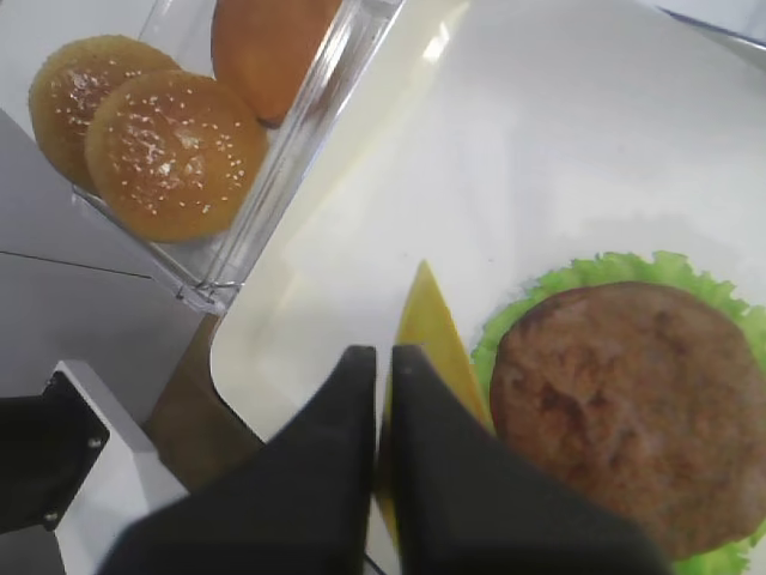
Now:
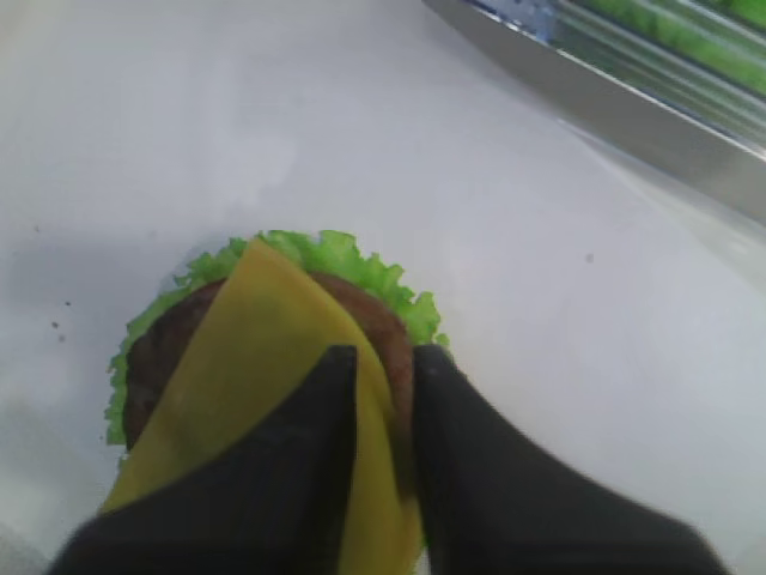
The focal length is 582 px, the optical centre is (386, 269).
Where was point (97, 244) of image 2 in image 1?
[448, 268]
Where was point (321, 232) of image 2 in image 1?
[654, 254]
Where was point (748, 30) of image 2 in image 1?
out of view
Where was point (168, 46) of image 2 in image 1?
[507, 115]
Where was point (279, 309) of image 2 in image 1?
[634, 310]
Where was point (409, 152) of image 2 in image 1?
[728, 186]
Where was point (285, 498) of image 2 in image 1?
on the gripper
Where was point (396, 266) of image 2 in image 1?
[728, 282]
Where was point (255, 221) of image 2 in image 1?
[579, 248]
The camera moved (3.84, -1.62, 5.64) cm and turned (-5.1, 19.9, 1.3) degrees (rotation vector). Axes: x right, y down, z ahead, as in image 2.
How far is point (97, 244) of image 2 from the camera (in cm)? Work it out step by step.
In image 1: (448, 268)
Lens distortion: small
Without the rotation = (448, 268) rotated by (5.1, -19.9, -1.3) degrees = (242, 216)
Disparity in x = 242 − 97 = 145 px
Pixels from centre = 242 − 386 = -144 px
Depth = (focal length × move right − pixels from centre × move ahead) / disparity = (582 × 3.84 − (-144) × 5.64) / 145 = (2234.88 − (-812.16)) / 145 = 3047.04 / 145 = 21.0 cm
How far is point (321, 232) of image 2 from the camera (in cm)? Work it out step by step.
In image 1: (654, 254)
Lens distortion: small
Without the rotation = (654, 254) rotated by (5.1, -19.9, -1.3) degrees = (435, 202)
Disparity in x = 435 − 321 = 114 px
Pixels from centre = 435 − 386 = 49 px
Depth = (focal length × move right − pixels from centre × move ahead) / disparity = (582 × 3.84 − 49 × 5.64) / 114 = (2234.88 − 276.36) / 114 = 1958.52 / 114 = 17.2 cm
